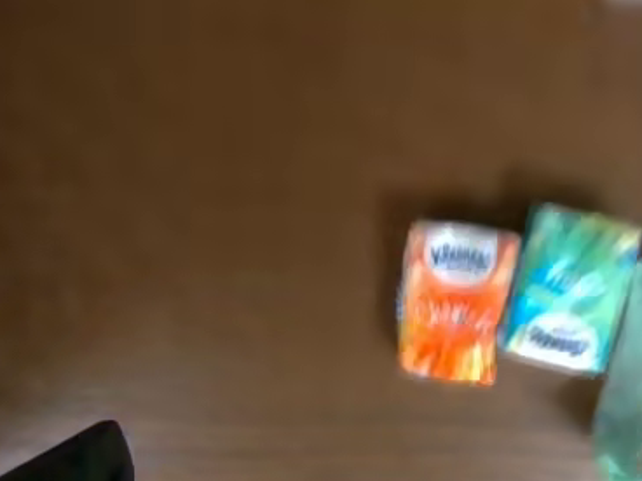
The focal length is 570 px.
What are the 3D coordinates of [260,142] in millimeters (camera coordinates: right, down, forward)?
(-29, -50, 298)

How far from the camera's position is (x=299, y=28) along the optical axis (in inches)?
11.33

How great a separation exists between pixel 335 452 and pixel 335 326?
0.07 meters

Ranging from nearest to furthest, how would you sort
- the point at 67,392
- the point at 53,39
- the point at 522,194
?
the point at 522,194, the point at 53,39, the point at 67,392

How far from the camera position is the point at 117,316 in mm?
320

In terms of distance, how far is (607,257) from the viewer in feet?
0.82

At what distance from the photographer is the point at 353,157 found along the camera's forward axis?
29.2 cm

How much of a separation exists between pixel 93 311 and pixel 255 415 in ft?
0.33

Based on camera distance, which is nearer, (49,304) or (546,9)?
(546,9)

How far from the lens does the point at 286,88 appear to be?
0.959 feet

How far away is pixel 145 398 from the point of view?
32.4 cm

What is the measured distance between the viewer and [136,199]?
31.0 cm

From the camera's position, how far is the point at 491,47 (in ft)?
0.90

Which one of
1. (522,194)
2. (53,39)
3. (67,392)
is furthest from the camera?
(67,392)

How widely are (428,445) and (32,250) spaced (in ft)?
0.77

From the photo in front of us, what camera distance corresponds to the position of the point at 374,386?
0.30 m

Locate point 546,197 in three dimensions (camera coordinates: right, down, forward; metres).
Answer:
(0.117, -0.022, 0.279)

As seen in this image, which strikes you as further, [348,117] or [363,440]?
[363,440]

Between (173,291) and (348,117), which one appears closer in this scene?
(348,117)

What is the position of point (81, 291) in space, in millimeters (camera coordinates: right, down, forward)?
(-124, 27, 321)

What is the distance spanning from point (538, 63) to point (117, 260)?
0.784ft

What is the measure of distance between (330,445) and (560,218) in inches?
6.83

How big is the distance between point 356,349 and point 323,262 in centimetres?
5.0
